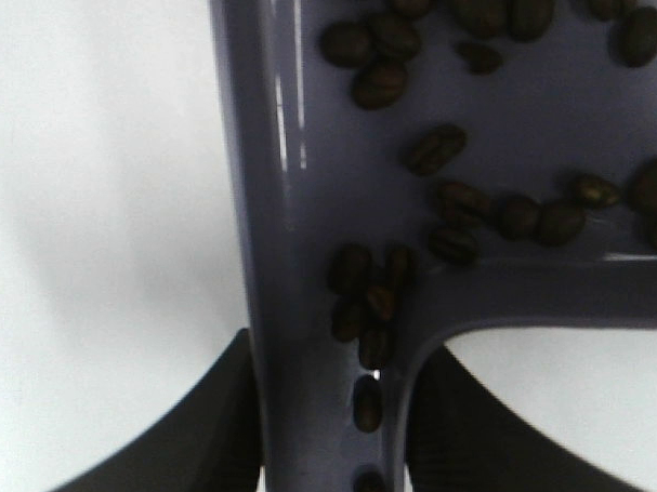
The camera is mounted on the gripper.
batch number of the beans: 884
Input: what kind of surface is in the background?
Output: It's a plain, pale whitish-grey surface.
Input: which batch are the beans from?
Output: Batch 884
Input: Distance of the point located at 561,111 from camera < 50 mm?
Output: No
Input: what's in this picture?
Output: A close-up of dark brown coffee beans in a dark grey tray or scoop with a narrow channel at one corner, with two black gripper fingers at the bottom edge.
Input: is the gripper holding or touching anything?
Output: The black fingers appear to be gripping the narrow end of the dark grey container.
